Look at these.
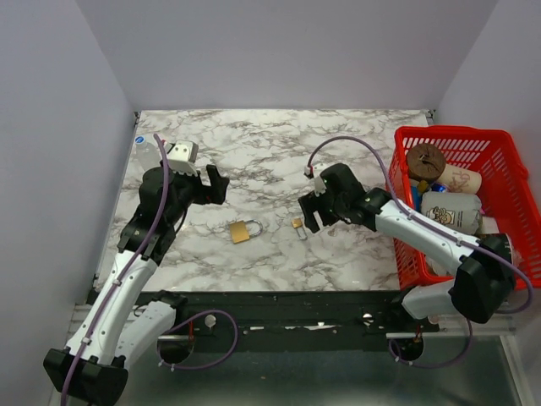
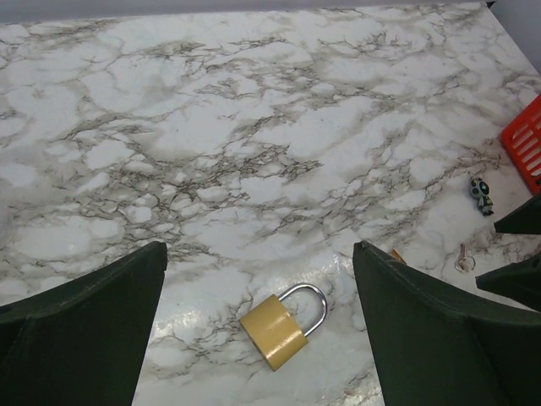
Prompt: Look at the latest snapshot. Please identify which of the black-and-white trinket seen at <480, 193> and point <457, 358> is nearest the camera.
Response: Point <457, 358>, by the look of it.

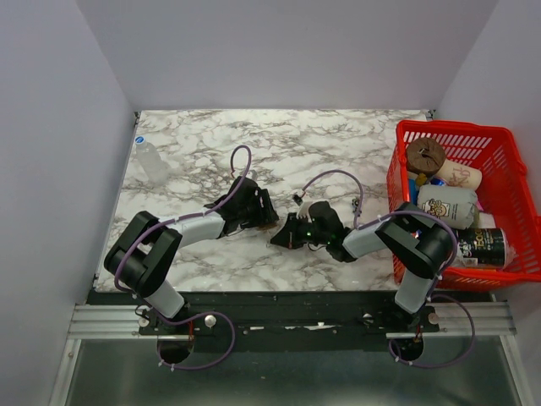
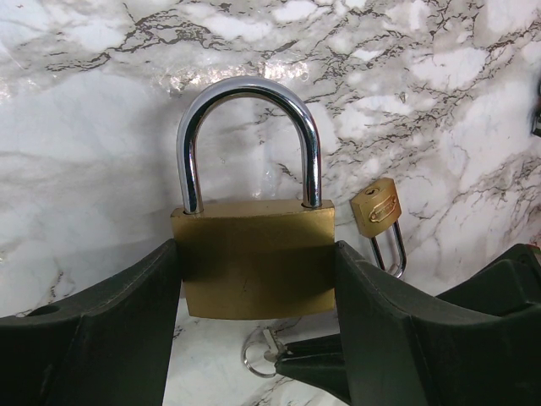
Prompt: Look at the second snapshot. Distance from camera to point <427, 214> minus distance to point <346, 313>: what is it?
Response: 8.2 centimeters farther.

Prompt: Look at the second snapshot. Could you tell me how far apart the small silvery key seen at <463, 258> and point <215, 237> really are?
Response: It comes to 34.9 centimeters.

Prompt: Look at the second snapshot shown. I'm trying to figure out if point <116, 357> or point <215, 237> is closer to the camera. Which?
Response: Point <116, 357> is nearer the lens.

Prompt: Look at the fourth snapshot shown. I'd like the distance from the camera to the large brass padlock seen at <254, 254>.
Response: 13.4 centimeters from the camera.

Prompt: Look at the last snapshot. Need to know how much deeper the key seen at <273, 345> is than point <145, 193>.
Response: by 4.2 centimeters

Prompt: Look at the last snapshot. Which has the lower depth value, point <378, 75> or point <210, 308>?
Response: Going with point <210, 308>.

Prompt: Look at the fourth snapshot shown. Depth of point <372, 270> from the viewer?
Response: Depth: 10.6 centimeters.

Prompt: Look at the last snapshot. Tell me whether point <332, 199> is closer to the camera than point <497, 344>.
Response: no

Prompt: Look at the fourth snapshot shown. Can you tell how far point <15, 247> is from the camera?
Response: I'd say 12.2 centimeters.

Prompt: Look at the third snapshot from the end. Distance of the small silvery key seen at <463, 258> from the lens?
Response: I'd estimate 46.8 centimeters.

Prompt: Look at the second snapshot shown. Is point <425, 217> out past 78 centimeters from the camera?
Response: no

